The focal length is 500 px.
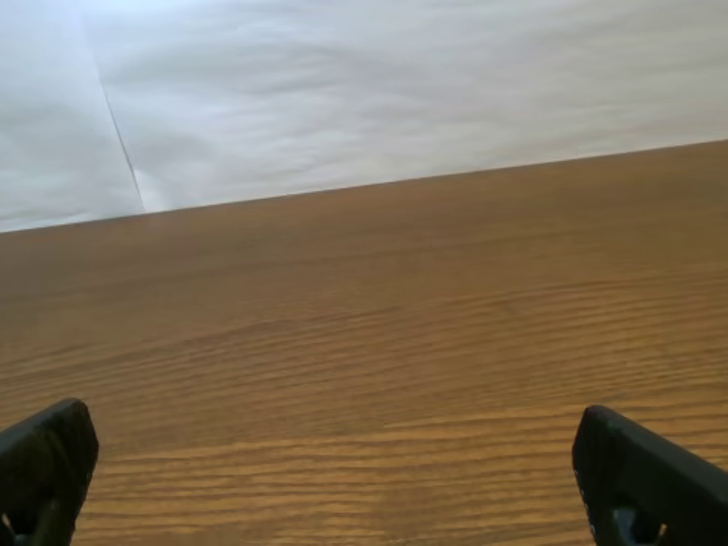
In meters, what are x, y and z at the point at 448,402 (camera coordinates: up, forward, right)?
(-0.085, 0.329, 0.055)

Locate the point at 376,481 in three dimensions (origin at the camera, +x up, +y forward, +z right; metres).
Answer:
(-0.119, 0.282, 0.007)

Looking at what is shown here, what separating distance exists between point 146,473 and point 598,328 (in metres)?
0.330

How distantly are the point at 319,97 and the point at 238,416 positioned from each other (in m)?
0.392

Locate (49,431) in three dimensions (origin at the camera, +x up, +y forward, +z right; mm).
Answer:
(-27, 81, -54)

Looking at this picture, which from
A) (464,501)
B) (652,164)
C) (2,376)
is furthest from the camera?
(652,164)

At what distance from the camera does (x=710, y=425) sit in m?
0.300

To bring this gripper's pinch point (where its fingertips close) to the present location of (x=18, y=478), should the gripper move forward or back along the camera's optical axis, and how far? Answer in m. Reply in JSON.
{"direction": "back", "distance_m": 0.026}

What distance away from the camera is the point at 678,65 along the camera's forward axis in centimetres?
60.9

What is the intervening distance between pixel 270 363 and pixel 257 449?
81 millimetres

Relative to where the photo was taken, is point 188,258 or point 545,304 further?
point 188,258

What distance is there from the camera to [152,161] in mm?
597

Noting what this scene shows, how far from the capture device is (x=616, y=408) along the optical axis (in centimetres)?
31.5

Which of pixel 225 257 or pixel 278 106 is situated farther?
pixel 278 106

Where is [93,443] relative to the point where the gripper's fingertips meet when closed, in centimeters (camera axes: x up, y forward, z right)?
(-0.3, -0.3, -4.8)

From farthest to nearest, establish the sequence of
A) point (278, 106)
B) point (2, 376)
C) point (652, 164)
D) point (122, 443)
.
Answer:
point (652, 164)
point (278, 106)
point (2, 376)
point (122, 443)

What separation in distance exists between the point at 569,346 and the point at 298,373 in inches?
7.76

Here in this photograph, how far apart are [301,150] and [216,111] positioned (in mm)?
110

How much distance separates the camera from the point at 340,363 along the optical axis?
369 millimetres

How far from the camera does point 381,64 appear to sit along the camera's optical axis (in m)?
0.567

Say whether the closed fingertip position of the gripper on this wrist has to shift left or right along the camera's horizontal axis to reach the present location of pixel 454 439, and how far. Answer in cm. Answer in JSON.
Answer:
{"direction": "right", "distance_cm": 6.0}

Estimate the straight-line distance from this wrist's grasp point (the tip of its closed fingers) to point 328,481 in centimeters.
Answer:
20.6

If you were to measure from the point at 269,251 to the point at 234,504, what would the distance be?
0.292m

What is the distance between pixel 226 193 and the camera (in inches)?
24.80

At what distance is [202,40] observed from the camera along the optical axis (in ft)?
1.741

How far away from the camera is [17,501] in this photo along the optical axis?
0.238 feet

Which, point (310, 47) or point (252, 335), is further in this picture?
point (310, 47)
